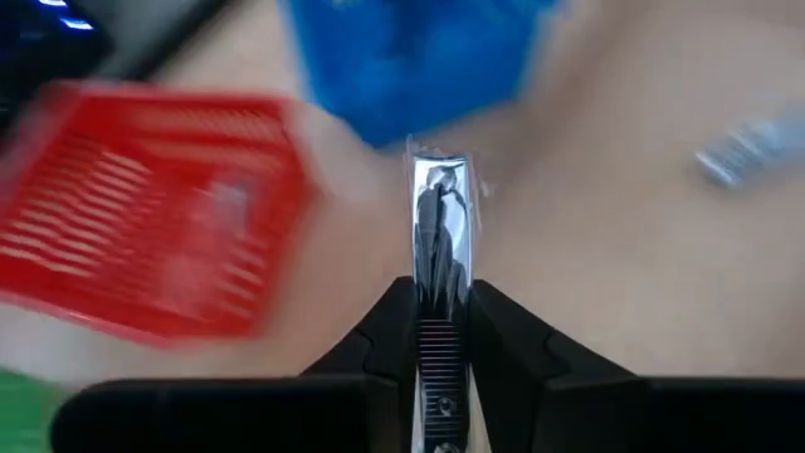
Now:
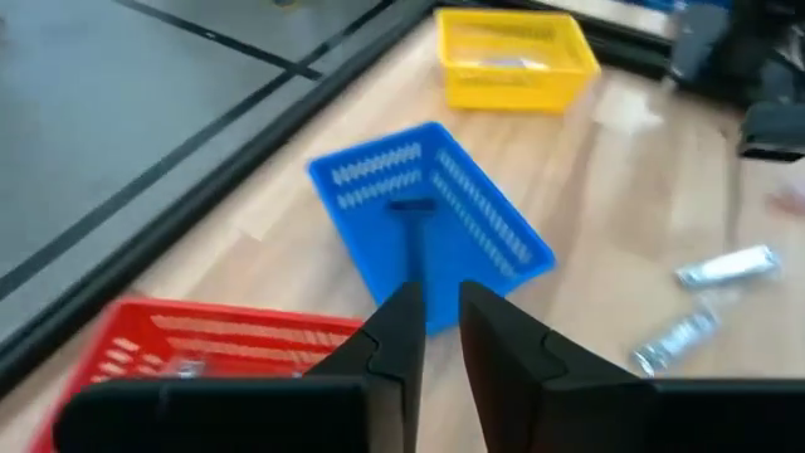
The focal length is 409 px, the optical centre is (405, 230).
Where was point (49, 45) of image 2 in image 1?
out of view
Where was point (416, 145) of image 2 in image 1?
out of view
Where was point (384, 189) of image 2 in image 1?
out of view
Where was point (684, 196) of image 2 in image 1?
out of view
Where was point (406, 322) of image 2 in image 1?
on the gripper
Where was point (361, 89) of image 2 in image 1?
out of view
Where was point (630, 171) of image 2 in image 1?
out of view
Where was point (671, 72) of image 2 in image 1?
out of view
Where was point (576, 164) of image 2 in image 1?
out of view
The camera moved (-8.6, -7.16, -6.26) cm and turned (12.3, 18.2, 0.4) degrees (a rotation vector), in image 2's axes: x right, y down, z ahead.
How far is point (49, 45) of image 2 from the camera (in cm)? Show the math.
Same point in image 1: out of view, so can't triangulate
Depth by eye ≈ 197.7 cm
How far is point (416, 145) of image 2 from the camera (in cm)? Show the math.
Same point in image 1: out of view, so can't triangulate
Depth by eye ≈ 33.1 cm
